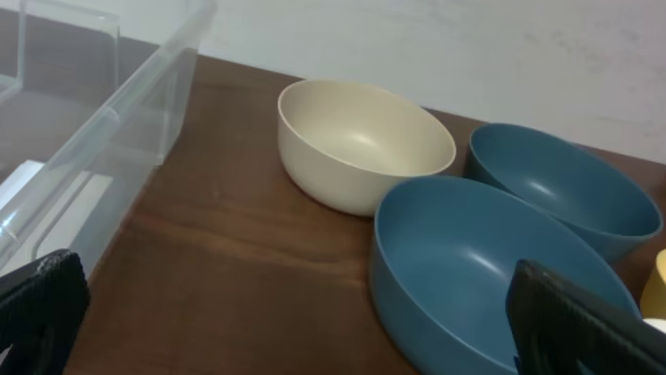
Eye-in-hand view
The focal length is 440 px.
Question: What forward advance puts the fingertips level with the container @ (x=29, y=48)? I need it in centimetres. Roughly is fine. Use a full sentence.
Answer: The gripper's remaining advance to be level with the container @ (x=29, y=48) is 34 cm.

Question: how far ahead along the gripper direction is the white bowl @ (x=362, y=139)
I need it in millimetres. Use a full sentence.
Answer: Looking down the gripper's axis, the fingertips are behind the white bowl @ (x=362, y=139) by 369 mm.

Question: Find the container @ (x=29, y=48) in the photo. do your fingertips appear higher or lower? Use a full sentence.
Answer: The fingertips are lower in the photo.

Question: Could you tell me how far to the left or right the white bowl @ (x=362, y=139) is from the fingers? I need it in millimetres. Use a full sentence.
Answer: Laterally, the white bowl @ (x=362, y=139) lies away from the gripper tips by 77 mm to the right.

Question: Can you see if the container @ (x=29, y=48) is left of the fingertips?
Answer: yes

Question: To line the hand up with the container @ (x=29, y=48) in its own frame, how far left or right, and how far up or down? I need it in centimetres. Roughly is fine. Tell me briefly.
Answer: You'd move 25 cm to the left and 3 cm down.

